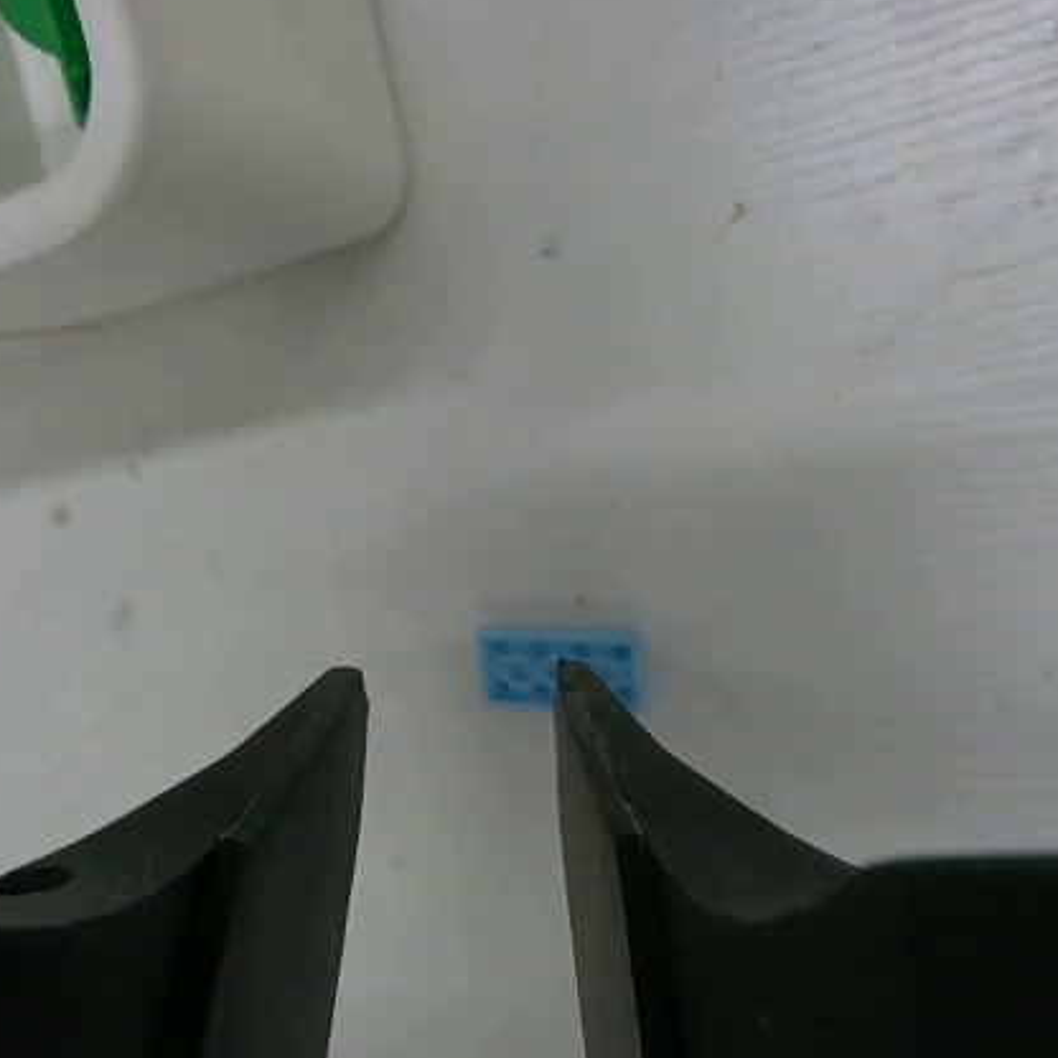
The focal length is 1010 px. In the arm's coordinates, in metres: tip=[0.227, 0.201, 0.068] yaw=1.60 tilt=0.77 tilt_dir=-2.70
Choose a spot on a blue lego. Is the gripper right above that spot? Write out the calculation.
Blue lego: at (520, 652)
Spot straight below the gripper: (556, 615)
Gap right in the picture ≈ -0.006 m
Gap up in the picture ≈ -0.008 m
Picture right, in the arm's axes = (cos(yaw), sin(yaw)) = (cos(1.60), sin(1.60)) = (-0.029, 1.000)
Picture up, in the arm's axes = (-sin(yaw), cos(yaw)) = (-1.000, -0.029)
Move = gap right · picture right + gap up · picture up = -0.006 · (-0.029, 1.000) + (-0.008) · (-1.000, -0.029) = (0.008, -0.006) m
New position = tip + move = (0.227, 0.201) + (0.008, -0.006) = (0.235, 0.195) m
Distance to move = √(0.008² + (-0.006)²) = 0.010 m
Lined up (within 0.02 m)? 0.010 < 0.02, so yes
